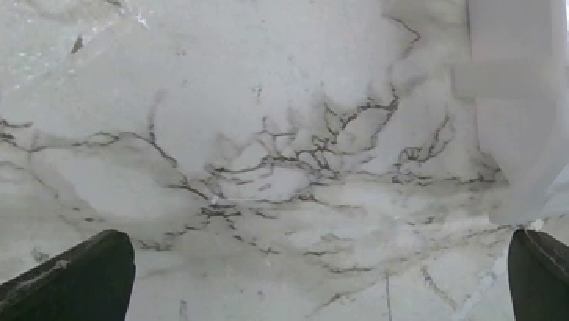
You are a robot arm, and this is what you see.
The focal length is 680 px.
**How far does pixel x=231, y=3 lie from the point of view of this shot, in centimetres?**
Approximately 25.2 cm.

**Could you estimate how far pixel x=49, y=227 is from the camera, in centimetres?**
Pixel x=49, y=227 sits about 24.7 cm away.

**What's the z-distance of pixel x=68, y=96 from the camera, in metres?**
That's 0.244 m.

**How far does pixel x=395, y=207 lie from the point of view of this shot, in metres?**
The camera is 0.274 m from pixel x=395, y=207.

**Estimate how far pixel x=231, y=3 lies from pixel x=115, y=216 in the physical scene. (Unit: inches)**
Approximately 3.5 in.

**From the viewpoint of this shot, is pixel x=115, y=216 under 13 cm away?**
no

